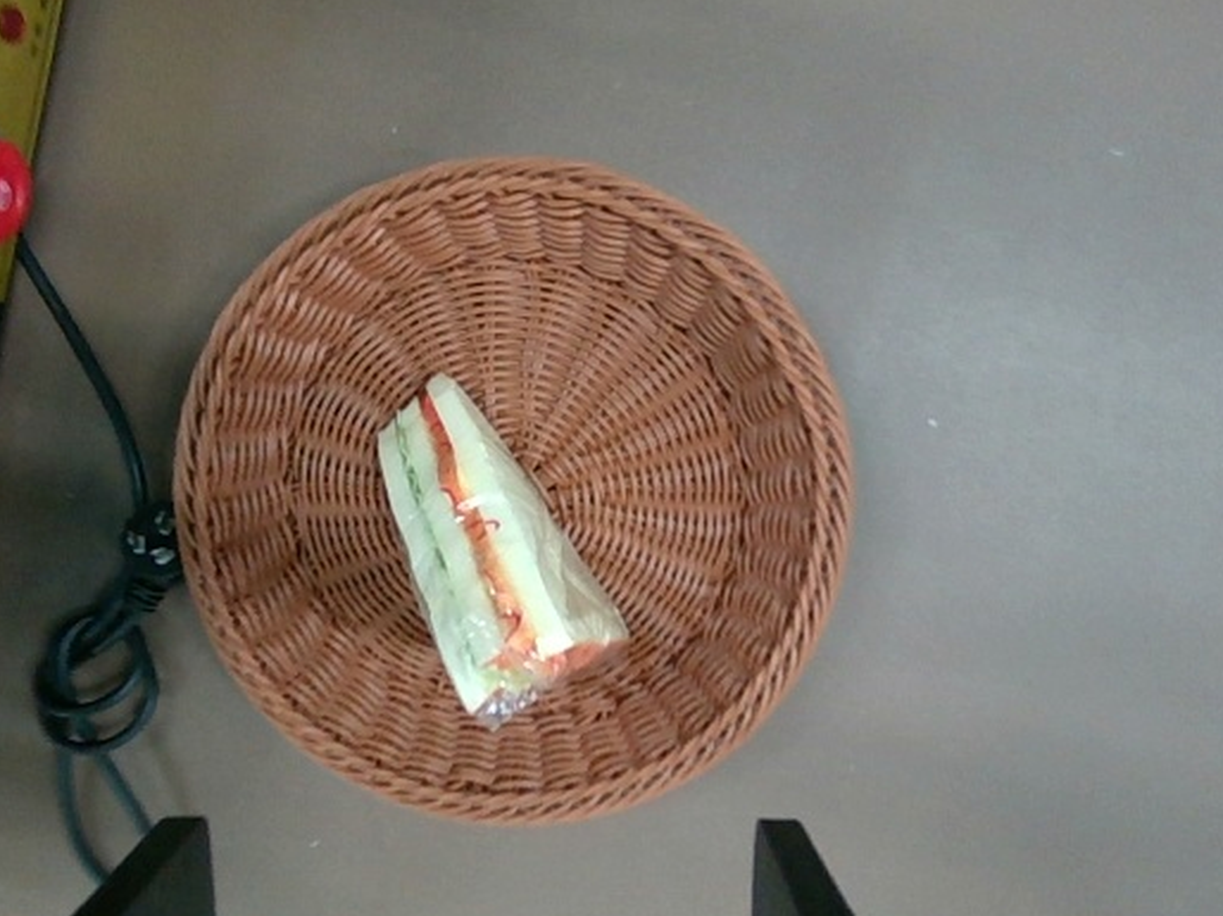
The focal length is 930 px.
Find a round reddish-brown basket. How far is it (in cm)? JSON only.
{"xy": [650, 374], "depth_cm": 42.2}
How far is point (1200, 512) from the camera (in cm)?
44.4
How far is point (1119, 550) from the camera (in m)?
0.449
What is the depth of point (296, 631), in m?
0.440
